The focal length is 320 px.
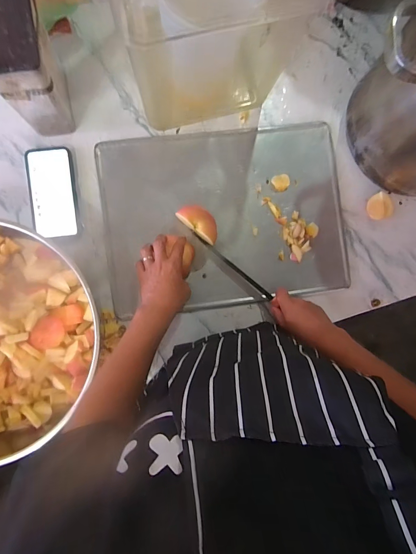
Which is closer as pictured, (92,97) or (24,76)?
(24,76)

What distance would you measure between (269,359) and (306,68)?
1.953 ft

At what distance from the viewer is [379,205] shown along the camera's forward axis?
2.000 feet

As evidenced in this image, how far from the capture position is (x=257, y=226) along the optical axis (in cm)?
61.0

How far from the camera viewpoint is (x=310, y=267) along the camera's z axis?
24.23 inches

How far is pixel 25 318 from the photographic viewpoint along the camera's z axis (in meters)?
0.497

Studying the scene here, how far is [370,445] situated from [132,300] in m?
0.450

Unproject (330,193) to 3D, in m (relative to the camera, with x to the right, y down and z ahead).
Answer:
(0.240, -0.163, 0.616)

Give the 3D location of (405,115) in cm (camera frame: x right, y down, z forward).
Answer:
(29.9, -24.3, 47.7)

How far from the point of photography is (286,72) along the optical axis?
61.7 centimetres

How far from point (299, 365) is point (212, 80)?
0.501 metres

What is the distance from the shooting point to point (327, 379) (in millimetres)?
284

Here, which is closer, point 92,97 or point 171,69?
point 171,69

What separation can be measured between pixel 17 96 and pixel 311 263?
21.78 inches

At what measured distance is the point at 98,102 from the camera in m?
0.597

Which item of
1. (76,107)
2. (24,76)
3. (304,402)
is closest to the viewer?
(304,402)

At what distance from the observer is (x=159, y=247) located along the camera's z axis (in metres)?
0.522

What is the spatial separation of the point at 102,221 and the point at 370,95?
0.512 meters

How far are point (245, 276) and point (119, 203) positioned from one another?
0.892ft

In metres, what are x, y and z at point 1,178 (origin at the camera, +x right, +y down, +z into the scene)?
(-0.376, -0.180, 0.575)

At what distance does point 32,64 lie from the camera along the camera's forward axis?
1.421ft

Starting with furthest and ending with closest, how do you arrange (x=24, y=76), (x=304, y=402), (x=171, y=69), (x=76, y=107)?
(x=76, y=107) > (x=171, y=69) > (x=24, y=76) > (x=304, y=402)

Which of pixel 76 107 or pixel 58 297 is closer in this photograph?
pixel 58 297
